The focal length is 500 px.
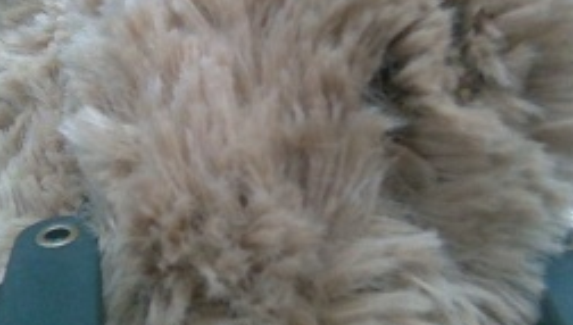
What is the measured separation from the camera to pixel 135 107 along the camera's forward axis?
0.07m

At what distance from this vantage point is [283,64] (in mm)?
71

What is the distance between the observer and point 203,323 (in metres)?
0.07

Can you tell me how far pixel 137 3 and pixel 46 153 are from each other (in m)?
0.04

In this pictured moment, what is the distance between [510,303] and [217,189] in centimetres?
4.2

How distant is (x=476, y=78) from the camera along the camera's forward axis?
7.2 centimetres

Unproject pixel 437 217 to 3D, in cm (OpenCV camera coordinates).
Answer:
(2.1, 0.8, 7.3)

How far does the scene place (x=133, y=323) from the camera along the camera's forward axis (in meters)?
0.07

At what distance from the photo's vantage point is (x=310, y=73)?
0.231ft

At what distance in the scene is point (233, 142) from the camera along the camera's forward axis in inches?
2.81

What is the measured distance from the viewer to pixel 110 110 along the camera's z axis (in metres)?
0.07

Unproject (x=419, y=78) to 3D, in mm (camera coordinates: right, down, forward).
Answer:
(18, -12, 70)

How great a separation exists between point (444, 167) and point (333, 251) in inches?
0.77

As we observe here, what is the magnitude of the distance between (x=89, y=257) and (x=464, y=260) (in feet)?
0.18

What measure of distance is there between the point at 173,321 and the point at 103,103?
1.38 inches

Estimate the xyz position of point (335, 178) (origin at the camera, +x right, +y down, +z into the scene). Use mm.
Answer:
(7, 2, 71)

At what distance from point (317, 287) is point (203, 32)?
1.59 inches

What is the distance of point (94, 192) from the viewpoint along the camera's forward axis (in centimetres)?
7.7
